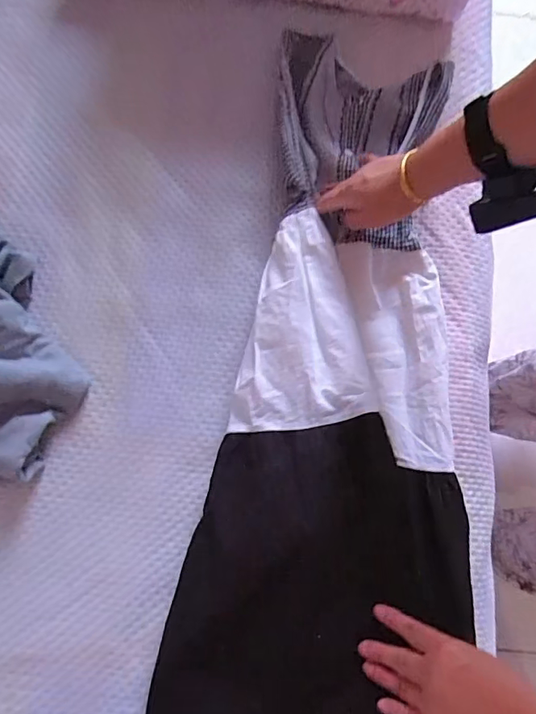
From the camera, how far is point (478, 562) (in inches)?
22.06

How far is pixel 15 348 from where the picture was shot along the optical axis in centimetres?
55.7

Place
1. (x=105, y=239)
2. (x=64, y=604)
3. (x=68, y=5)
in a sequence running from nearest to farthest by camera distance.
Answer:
1. (x=64, y=604)
2. (x=105, y=239)
3. (x=68, y=5)

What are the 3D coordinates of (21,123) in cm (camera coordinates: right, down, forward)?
(-33.6, -31.1, 67.2)

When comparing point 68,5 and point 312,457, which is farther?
point 68,5

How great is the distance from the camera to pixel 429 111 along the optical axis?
2.201 ft

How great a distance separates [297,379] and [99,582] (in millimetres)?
320

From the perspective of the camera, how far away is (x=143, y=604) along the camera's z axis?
53.1 cm

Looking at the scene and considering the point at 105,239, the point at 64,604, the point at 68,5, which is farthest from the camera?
the point at 68,5

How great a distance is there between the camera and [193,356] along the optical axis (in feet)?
1.978

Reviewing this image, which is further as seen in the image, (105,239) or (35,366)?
(105,239)

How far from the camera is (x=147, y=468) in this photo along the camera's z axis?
1.861ft

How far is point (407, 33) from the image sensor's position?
0.728 meters

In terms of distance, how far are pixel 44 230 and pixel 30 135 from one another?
14.3 cm

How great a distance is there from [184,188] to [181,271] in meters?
0.115

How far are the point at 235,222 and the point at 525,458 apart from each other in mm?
833

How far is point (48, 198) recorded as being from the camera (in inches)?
25.39

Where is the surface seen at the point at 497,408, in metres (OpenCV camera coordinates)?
(0.429, 0.103, 0.929)

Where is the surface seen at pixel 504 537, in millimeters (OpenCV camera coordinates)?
(404, 317, 836)

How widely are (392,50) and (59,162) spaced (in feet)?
1.621

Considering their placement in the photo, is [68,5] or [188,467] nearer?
[188,467]

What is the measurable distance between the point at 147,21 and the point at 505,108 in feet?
1.920

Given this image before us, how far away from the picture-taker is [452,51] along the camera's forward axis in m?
0.732
